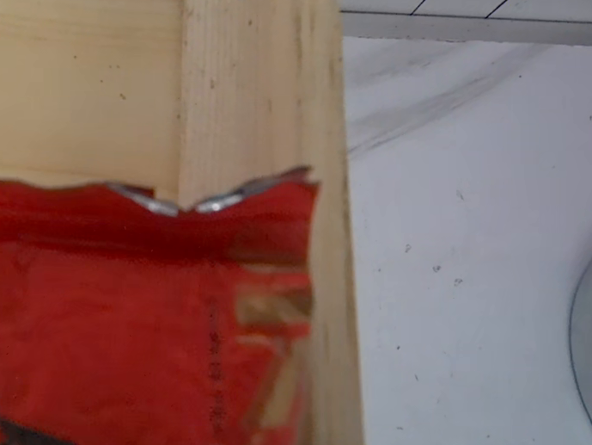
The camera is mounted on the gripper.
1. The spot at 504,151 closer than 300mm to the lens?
no
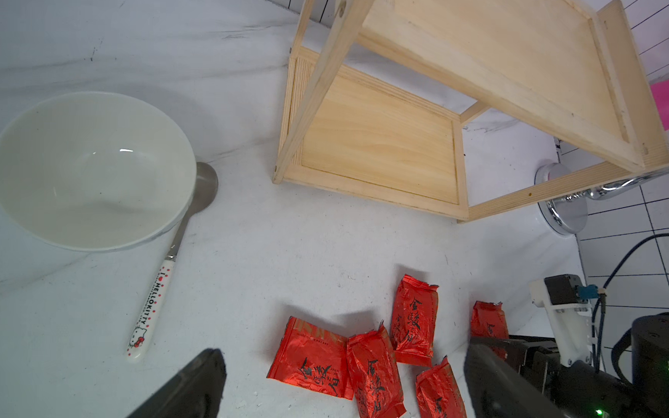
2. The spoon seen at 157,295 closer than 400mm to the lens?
yes
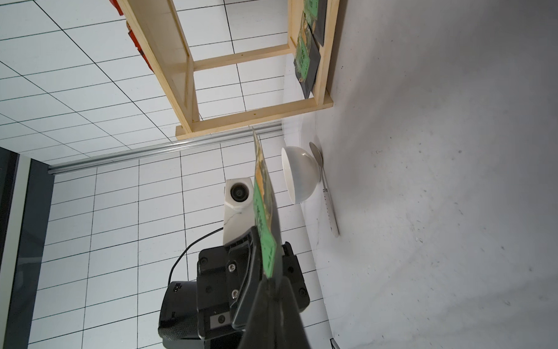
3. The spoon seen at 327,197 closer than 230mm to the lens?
no
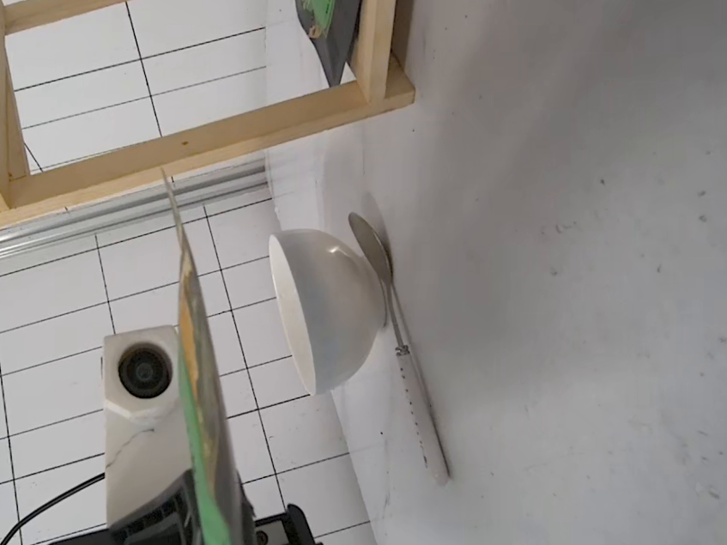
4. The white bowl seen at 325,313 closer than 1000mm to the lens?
yes
